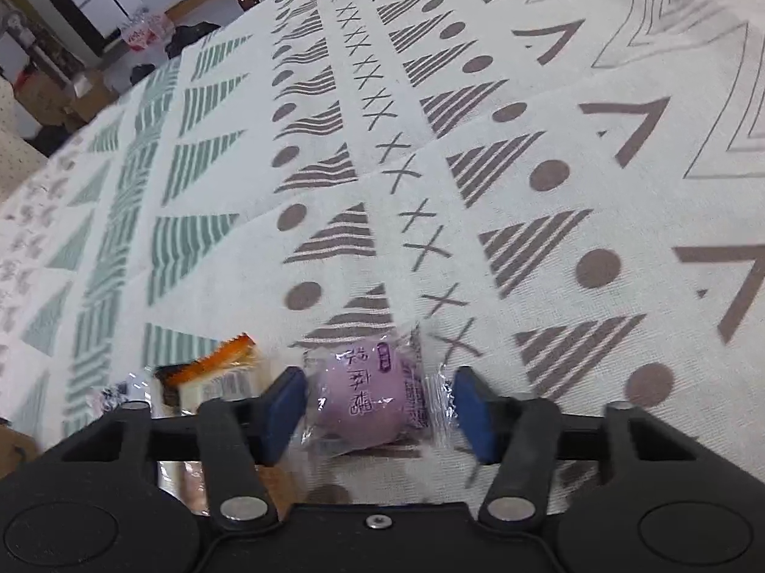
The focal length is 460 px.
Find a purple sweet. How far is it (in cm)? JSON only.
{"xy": [364, 382], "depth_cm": 14.3}
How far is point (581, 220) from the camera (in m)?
0.157
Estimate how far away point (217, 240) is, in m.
0.240
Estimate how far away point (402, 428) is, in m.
0.140
